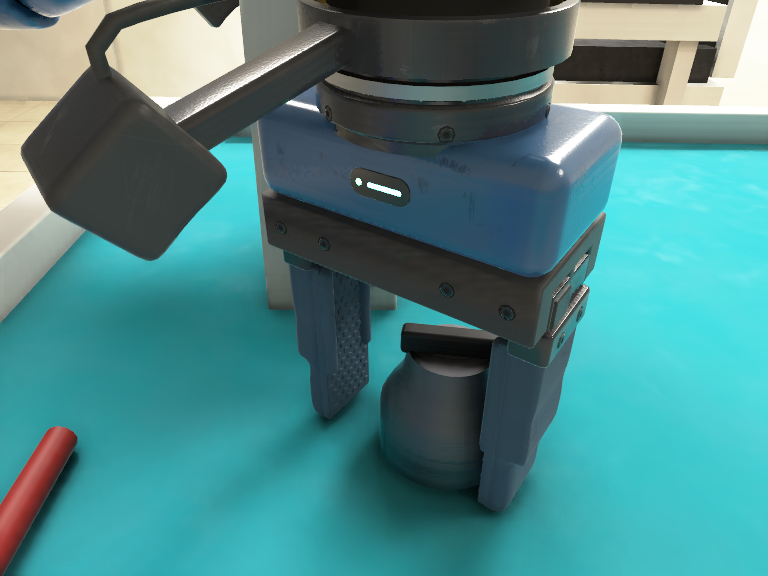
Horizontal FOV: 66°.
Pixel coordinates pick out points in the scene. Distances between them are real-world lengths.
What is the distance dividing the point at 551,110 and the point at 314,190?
6.9 cm

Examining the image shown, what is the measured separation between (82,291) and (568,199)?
291 millimetres

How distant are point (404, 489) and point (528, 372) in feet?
0.260

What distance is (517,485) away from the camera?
21.0 centimetres

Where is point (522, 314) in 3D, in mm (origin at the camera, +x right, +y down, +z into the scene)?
(35, 7, 150)

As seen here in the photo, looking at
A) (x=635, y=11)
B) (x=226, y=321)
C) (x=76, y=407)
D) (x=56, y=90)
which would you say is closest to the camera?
(x=76, y=407)

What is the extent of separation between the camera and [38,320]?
12.16 inches

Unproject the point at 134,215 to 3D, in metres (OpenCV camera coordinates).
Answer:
(-0.044, -0.013, 0.105)

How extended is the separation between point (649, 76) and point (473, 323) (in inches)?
84.02

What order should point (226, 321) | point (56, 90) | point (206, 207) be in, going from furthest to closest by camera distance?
point (56, 90)
point (206, 207)
point (226, 321)

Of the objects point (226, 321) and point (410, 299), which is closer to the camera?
point (410, 299)

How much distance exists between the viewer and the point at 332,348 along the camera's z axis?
0.226m

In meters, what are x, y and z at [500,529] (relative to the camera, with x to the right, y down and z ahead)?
(0.041, 0.084, 0.208)

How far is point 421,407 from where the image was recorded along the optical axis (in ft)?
0.698

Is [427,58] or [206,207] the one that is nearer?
[427,58]

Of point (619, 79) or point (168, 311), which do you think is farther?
point (619, 79)

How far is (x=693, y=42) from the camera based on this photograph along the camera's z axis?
6.012 ft

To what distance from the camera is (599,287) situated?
350 millimetres

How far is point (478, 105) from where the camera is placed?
13.6 cm

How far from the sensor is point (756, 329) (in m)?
0.316

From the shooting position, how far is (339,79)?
142mm
